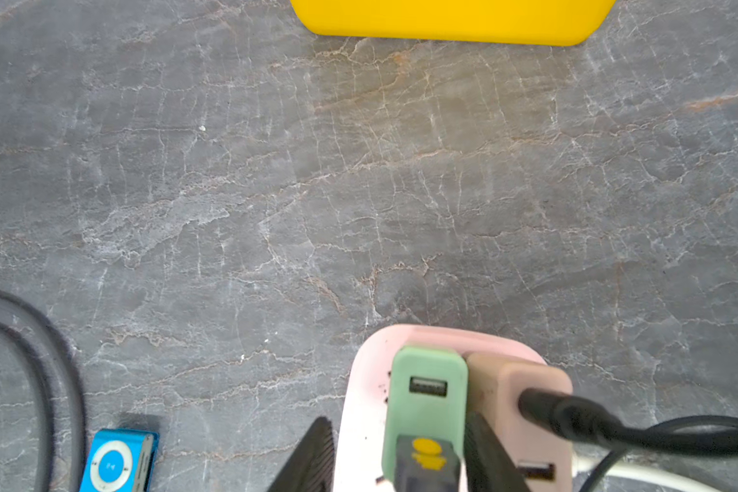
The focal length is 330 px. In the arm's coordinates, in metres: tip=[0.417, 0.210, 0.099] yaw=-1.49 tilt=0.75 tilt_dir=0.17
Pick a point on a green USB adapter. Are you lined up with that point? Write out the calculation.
Green USB adapter: at (424, 402)
Where the gripper would land, going straight down: (394, 438)
Error right in the image ≈ 0.009 m
Error up in the image ≈ 0.009 m
Image right, in the arm's axes = (cos(yaw), sin(yaw)) = (cos(-1.49), sin(-1.49)) = (0.081, -0.997)
Image up, in the arm's axes = (-sin(yaw), cos(yaw)) = (0.997, 0.081)
Move = error right × image right + error up × image up = 0.009 × (0.081, -0.997) + 0.009 × (0.997, 0.081) = (0.010, -0.008) m
Target = tip + move = (0.417, 0.210) + (0.010, -0.008) = (0.427, 0.202) m
Distance to move = √(0.010² + (-0.008)²) = 0.013 m
Lined up (within 0.02 m)? 0.013 < 0.02, so yes
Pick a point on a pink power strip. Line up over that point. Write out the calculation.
Pink power strip: at (358, 473)
Where the gripper would land, going straight down: (394, 438)
Error right in the image ≈ -0.020 m
Error up in the image ≈ -0.024 m
Image right, in the arm's axes = (cos(yaw), sin(yaw)) = (cos(-1.49), sin(-1.49)) = (0.081, -0.997)
Image up, in the arm's axes = (-sin(yaw), cos(yaw)) = (0.997, 0.081)
Move = error right × image right + error up × image up = -0.020 × (0.081, -0.997) + (-0.024) × (0.997, 0.081) = (-0.026, 0.018) m
Target = tip + move = (0.417, 0.210) + (-0.026, 0.018) = (0.391, 0.228) m
Distance to move = √((-0.026)² + 0.018²) = 0.032 m
Lined up before the move (within 0.02 m)? 0.032 ≥ 0.02, so no
